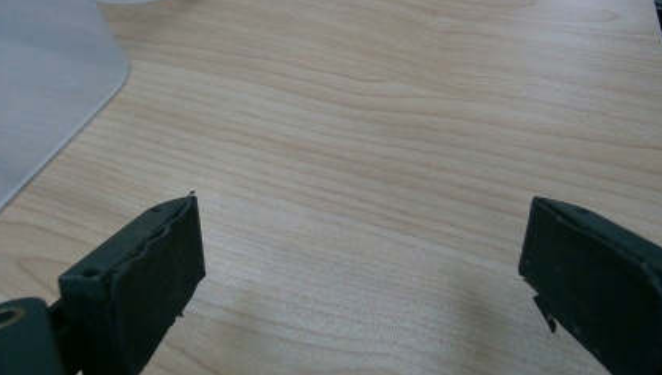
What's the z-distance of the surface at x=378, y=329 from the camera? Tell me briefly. The depth of the surface at x=378, y=329 is 11.1 cm.
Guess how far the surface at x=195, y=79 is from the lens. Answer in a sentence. The surface at x=195, y=79 lies at roughly 17.2 cm from the camera.
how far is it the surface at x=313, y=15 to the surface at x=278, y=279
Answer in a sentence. Measured point to point, the surface at x=313, y=15 and the surface at x=278, y=279 are 15.5 cm apart.
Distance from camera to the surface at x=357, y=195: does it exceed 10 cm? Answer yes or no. yes
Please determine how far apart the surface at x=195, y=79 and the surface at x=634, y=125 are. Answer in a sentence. The surface at x=634, y=125 lies at a distance from the surface at x=195, y=79 of about 20.7 cm.
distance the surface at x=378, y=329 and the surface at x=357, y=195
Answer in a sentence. Measured point to point, the surface at x=378, y=329 and the surface at x=357, y=195 are 5.0 cm apart.
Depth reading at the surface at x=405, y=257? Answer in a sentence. In camera coordinates, the surface at x=405, y=257 has a depth of 12.4 cm.
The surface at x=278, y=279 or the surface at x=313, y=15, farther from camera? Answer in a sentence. Of the surface at x=278, y=279 and the surface at x=313, y=15, the one with the larger depth is the surface at x=313, y=15.
